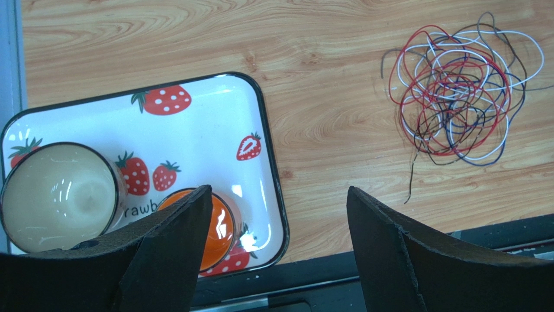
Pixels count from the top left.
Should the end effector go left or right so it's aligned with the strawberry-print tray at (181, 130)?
Left
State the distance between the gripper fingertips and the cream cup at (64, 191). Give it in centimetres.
Around 34.3 centimeters
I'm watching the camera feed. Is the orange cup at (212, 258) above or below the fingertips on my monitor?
Below
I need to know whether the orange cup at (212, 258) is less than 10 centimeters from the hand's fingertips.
No
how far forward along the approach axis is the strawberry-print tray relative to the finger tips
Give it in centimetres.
Around 19.7 centimeters
